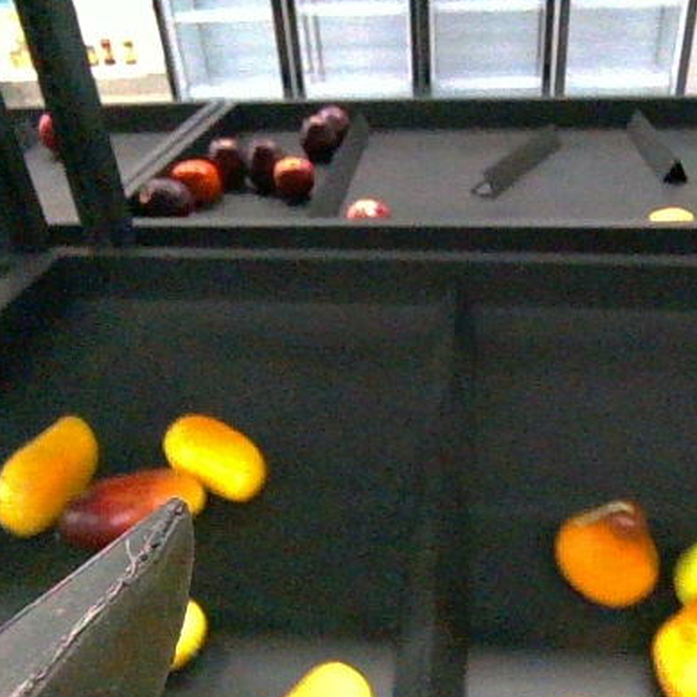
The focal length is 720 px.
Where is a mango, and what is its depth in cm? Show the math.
Position in the image: (52, 467)
Opposite edges: (1, 526), (87, 426)
Span in pixels = √((87 − 1)² + (526 − 426)²) = 132 px
Real span ≈ 12.2 cm
Depth = focal length × real span ÷ span in pixels = 720 × 12.2 ÷ 132 = 66.5 cm
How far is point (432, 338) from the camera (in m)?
0.897
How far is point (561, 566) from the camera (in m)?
0.581
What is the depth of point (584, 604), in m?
0.566
